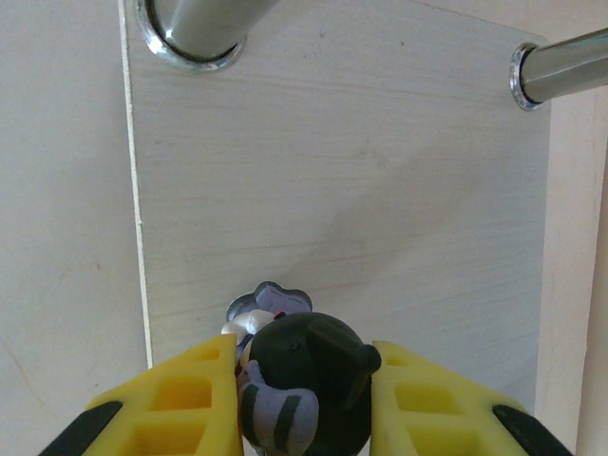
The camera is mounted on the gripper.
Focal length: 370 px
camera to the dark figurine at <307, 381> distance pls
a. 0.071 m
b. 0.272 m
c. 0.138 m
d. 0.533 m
a
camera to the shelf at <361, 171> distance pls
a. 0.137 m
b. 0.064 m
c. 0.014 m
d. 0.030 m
a
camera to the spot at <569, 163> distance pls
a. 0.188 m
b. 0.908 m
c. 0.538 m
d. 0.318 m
d
